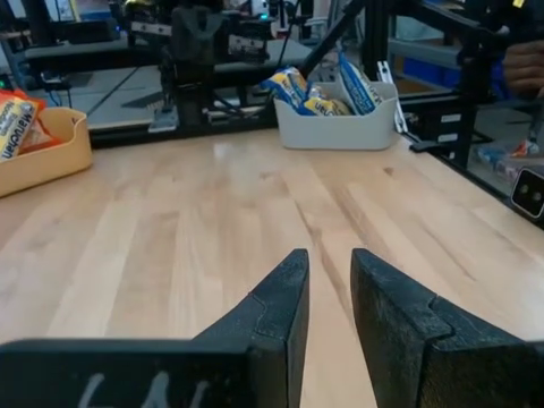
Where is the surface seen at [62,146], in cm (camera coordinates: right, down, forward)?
(-30.6, -8.4, 56.0)

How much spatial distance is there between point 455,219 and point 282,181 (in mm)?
224

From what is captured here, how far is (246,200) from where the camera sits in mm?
466

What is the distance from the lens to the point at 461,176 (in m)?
0.473

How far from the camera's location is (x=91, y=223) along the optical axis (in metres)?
0.448

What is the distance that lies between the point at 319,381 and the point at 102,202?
0.383 meters

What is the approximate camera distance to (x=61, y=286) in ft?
1.142

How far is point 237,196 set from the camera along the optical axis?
18.81 inches

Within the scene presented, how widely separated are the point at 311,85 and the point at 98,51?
642mm

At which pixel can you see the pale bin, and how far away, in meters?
(336, 129), 0.570 meters

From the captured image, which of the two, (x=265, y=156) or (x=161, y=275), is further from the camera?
(x=265, y=156)

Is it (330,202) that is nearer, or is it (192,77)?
(330,202)

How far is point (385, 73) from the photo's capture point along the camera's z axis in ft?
2.241

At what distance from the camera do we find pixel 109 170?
1.947ft

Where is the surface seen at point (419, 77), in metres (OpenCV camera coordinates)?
(1.172, -1.000, 2.828)

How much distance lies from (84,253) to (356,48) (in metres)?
0.585

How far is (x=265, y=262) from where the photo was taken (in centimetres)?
35.1

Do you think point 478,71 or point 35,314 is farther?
point 478,71
